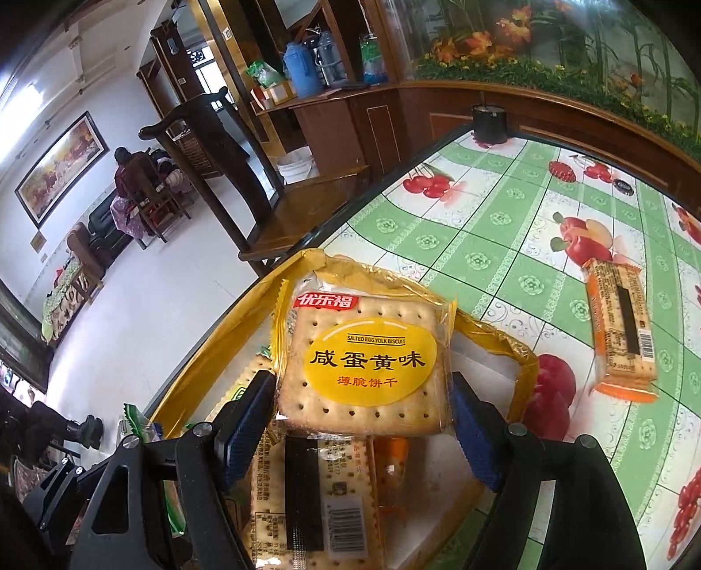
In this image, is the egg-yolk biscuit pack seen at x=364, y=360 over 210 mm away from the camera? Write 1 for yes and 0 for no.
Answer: 0
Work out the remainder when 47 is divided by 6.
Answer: The remainder is 5.
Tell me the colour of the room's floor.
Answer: The floor is white.
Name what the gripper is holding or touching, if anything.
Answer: A wrapped biscuit packet
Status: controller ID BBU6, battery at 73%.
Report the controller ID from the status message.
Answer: The controller ID is BBU6.
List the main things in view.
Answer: In view are wrapped biscuit packets, an open yellow bag, a table with a patterned green and white cover, a wooden chair, a blue jug, a framed picture and a person in the background.
